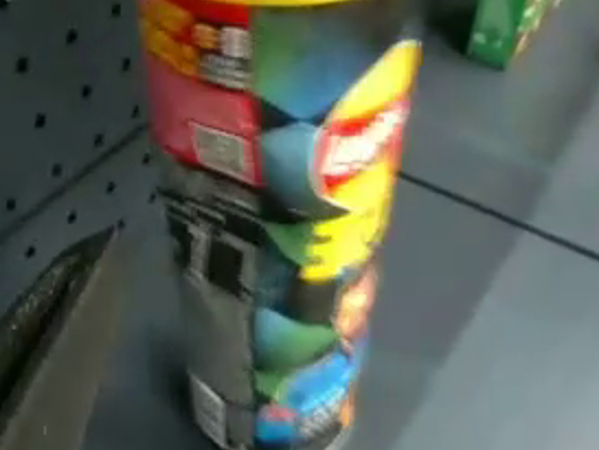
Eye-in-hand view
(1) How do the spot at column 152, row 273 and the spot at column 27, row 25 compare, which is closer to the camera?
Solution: spot at column 27, row 25
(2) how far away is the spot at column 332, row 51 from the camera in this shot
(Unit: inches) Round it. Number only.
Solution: 6
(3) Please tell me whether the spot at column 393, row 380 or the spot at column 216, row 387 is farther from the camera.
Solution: spot at column 393, row 380
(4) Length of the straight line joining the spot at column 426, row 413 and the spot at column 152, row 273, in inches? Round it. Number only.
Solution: 6
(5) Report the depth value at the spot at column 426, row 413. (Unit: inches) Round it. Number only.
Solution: 11
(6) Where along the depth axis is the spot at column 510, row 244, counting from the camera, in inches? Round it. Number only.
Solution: 14
